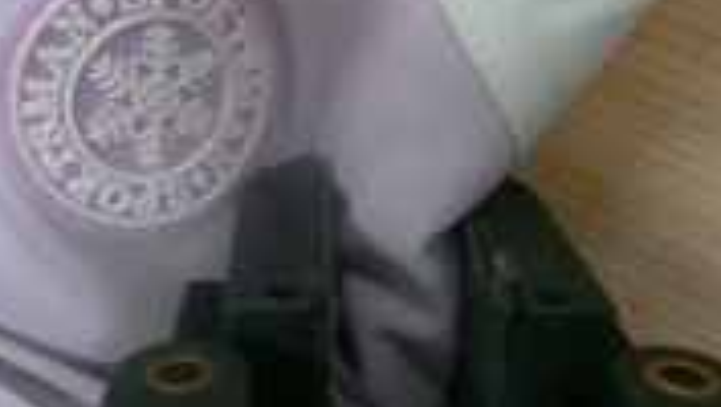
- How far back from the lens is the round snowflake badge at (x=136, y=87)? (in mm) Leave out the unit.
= 84
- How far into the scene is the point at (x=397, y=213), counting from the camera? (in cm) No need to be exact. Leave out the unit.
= 9
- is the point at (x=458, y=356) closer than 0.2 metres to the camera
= yes
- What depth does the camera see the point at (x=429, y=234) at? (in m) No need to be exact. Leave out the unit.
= 0.09
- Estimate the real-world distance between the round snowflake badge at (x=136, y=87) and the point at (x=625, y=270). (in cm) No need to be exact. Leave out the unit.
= 7
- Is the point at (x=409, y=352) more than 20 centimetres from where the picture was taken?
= no
